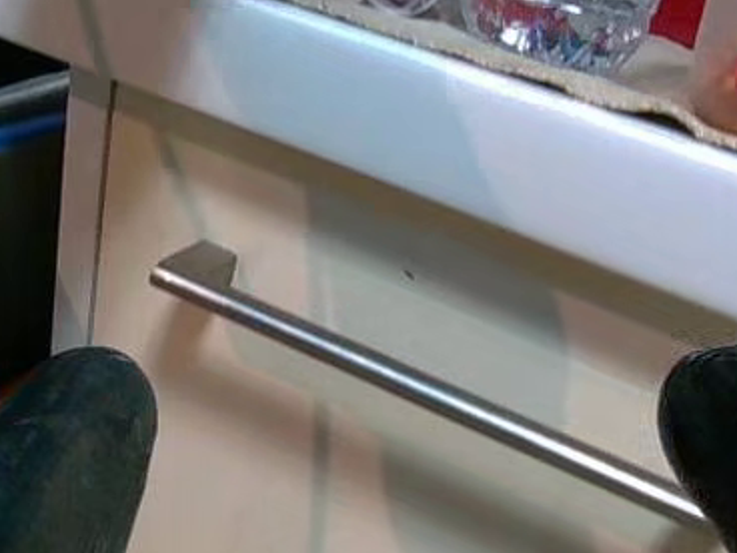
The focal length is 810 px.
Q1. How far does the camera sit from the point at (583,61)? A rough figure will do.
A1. approximately 0.25m

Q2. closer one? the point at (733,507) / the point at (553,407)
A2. the point at (733,507)

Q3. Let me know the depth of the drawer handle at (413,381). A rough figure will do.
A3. approximately 0.22m

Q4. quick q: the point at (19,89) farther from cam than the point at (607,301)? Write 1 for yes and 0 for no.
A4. 1

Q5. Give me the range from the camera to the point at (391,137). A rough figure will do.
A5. approximately 0.21m

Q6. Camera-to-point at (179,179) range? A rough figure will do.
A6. approximately 0.26m

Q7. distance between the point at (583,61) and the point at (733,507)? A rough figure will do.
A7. approximately 0.19m

